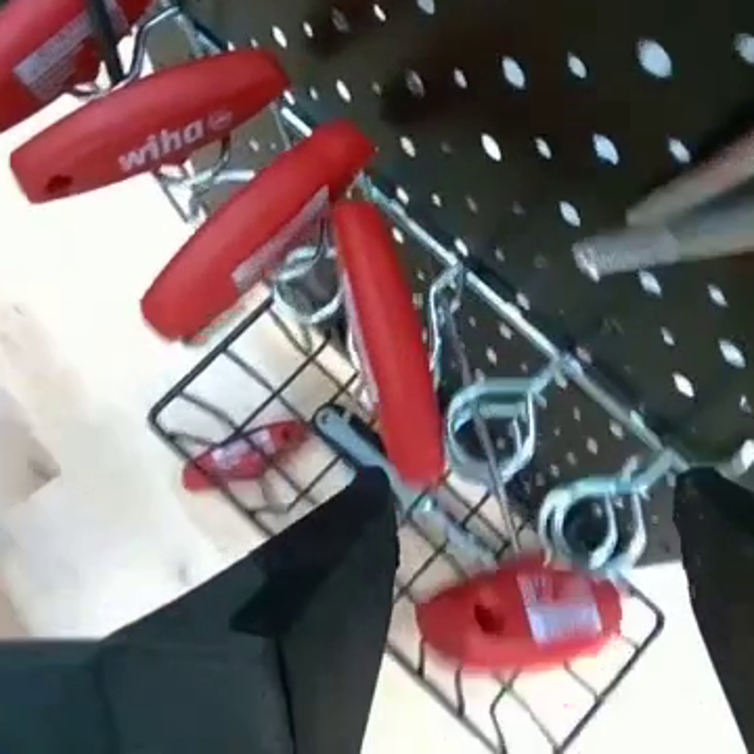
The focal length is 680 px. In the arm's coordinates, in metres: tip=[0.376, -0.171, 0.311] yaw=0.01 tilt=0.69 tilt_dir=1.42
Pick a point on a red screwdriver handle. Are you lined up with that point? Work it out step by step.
Red screwdriver handle: pixel (149, 124)
Spot straight below the gripper: (424, 575)
Offset right in the image ≈ -0.090 m
Offset up in the image ≈ 0.101 m
Image right, in the arm's axes = (cos(yaw), sin(yaw)) = (cos(0.01), sin(0.01)) = (1.000, 0.010)
Image up, in the arm's axes = (-sin(yaw), cos(yaw)) = (-0.010, 1.000)
Move = offset right * image right + offset up * image up = -0.090 * (1.000, 0.010) + 0.101 * (-0.010, 1.000) = (-0.091, 0.100) m
Target = tip + move = (0.376, -0.171) + (-0.091, 0.100) = (0.285, -0.071) m
Distance to move = sqrt((-0.091)^2 + 0.100^2) = 0.135 m
Lined up (within 0.02 m)? 0.135 >= 0.02, so no
